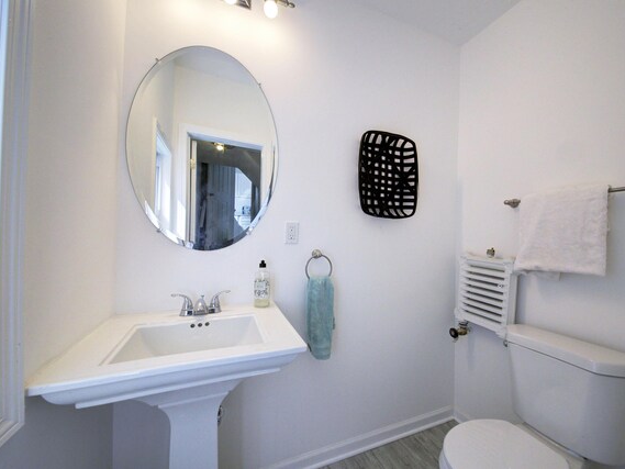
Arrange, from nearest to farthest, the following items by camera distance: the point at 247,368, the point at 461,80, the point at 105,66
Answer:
the point at 247,368 → the point at 105,66 → the point at 461,80

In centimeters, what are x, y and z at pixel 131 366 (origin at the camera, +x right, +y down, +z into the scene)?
(-47, 34, 69)

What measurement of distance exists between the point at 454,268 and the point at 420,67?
4.30 feet

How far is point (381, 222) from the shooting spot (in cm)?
145

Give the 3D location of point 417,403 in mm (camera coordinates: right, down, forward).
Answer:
(671, 1062, 1538)

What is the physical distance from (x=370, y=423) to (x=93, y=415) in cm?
129

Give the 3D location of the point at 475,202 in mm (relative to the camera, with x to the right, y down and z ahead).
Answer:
(1034, -202, 1522)

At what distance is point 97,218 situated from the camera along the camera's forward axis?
3.03 ft

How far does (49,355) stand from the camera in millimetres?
710

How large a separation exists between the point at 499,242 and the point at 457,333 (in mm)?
598

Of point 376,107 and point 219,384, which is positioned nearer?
point 219,384

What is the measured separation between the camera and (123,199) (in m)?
1.07

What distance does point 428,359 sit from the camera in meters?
1.57

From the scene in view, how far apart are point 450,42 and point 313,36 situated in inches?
39.0

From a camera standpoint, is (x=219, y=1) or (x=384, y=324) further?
(x=384, y=324)

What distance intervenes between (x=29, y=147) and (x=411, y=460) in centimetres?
197

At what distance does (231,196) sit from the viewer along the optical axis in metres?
1.20

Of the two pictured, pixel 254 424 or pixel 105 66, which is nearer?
pixel 105 66

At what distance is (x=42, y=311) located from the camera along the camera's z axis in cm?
67

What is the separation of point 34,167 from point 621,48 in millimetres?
2024

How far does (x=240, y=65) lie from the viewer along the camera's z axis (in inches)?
46.8

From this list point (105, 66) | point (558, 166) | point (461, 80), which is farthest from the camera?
point (461, 80)

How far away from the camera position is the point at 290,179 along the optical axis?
4.15 ft
